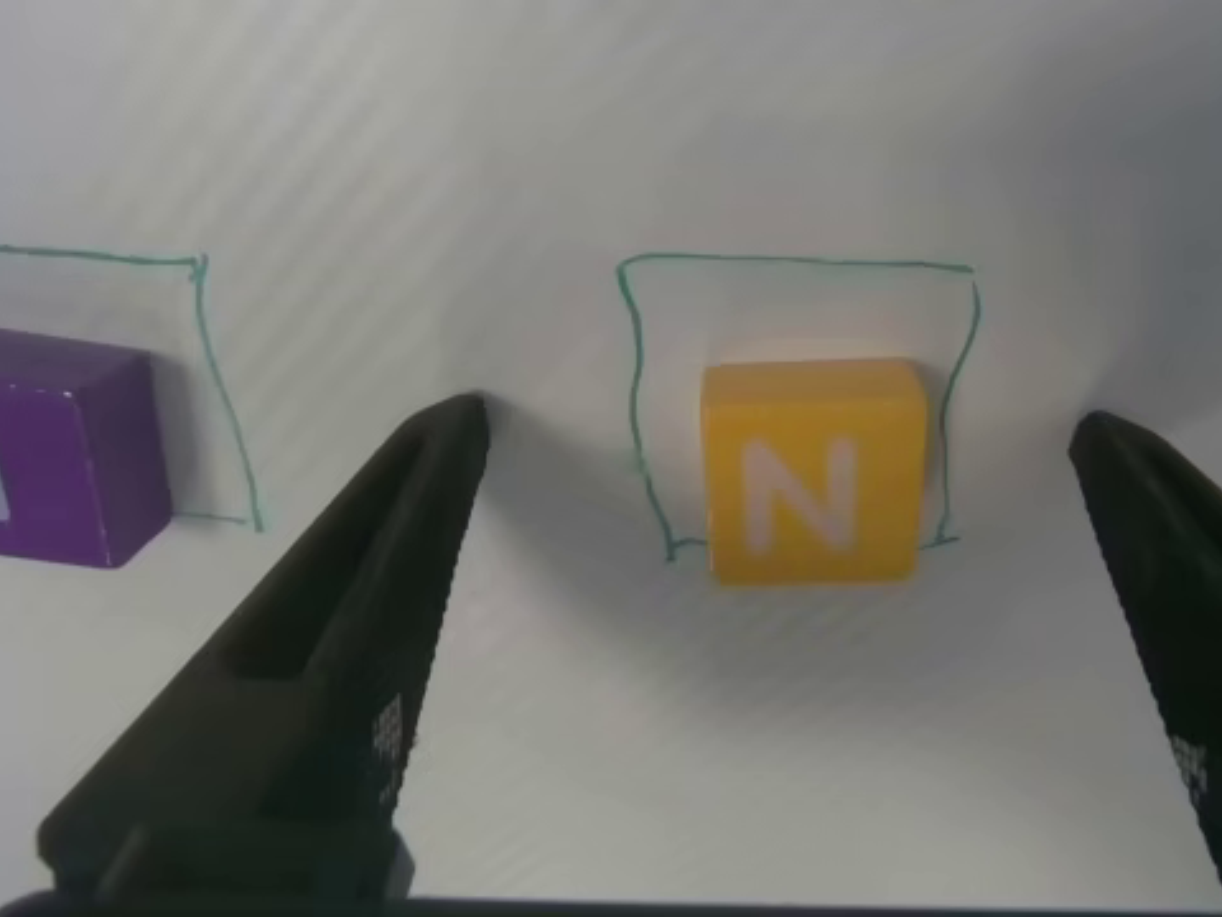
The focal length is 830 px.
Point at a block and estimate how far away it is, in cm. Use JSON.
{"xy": [39, 485], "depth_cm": 11.2}
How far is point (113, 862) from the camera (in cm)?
6.2
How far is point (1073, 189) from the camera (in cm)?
10.9
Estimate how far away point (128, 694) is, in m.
0.149
